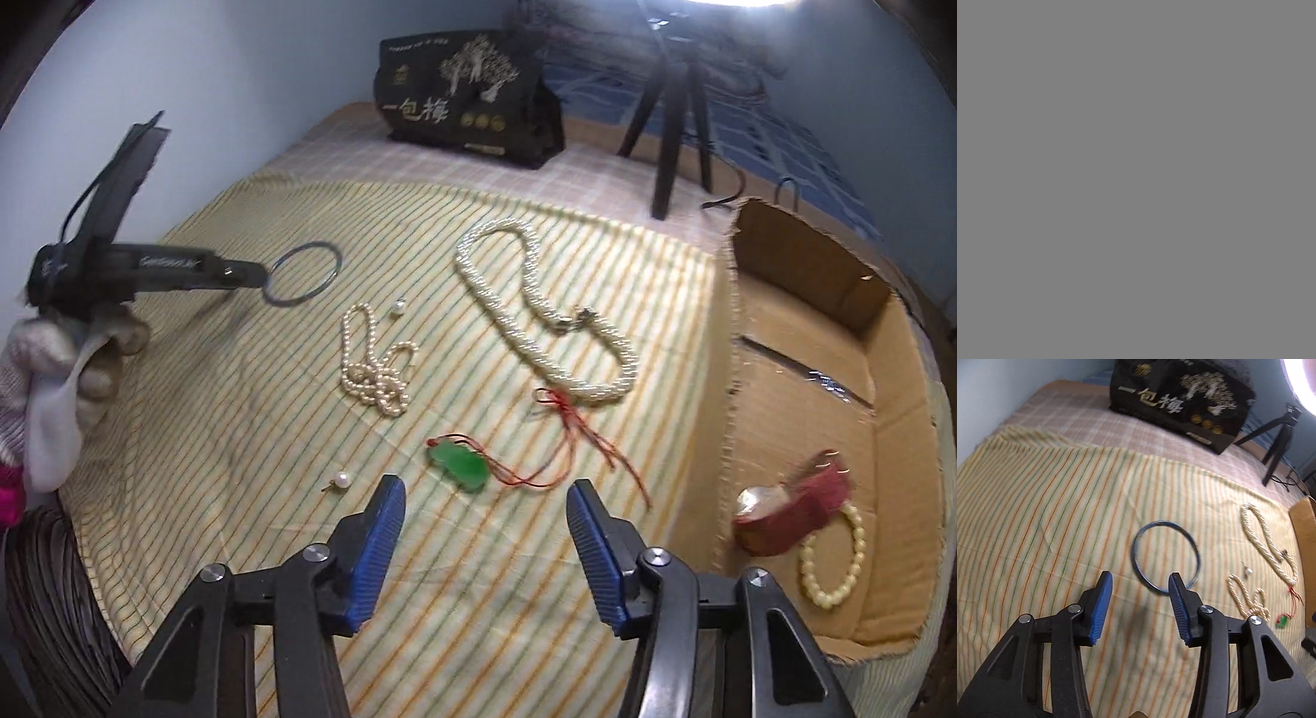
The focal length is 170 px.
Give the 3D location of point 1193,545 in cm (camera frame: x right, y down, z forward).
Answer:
(5.8, 0.8, 16.7)

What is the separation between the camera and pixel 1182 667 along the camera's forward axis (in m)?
0.117

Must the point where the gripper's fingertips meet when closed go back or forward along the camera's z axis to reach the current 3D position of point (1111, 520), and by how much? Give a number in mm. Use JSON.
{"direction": "forward", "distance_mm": 24}

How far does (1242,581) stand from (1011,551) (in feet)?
0.778

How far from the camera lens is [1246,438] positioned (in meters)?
0.286

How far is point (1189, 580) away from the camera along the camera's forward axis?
0.497 feet

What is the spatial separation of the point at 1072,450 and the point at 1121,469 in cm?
6.8

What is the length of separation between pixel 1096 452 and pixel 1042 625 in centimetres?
18.7

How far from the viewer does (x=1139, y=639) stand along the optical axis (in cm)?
12.2

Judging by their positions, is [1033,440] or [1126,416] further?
[1126,416]

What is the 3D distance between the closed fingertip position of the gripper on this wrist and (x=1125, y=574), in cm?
1.4

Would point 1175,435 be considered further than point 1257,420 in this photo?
No

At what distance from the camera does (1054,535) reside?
13.6 centimetres

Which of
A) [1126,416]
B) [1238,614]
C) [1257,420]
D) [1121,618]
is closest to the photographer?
[1121,618]

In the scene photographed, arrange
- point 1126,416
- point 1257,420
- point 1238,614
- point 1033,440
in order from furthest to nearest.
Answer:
point 1257,420
point 1126,416
point 1033,440
point 1238,614

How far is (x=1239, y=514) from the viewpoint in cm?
20.6

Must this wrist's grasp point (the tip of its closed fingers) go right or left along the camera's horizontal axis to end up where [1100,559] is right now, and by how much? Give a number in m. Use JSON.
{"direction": "left", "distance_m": 0.031}

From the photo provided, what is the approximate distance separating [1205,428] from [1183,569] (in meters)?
0.236

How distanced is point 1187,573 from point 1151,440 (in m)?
0.192

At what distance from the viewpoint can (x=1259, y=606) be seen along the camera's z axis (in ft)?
0.513

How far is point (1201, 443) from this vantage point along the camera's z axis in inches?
10.15

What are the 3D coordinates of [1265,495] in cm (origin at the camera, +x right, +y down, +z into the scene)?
(25.2, -8.1, 25.3)

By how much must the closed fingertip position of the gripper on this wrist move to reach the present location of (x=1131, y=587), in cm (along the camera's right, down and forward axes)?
(-0.5, 0.9, 0.5)

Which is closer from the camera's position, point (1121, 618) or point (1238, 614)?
point (1121, 618)

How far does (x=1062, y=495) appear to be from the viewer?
151 mm

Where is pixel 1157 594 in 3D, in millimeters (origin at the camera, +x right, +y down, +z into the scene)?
(18, 48, 139)
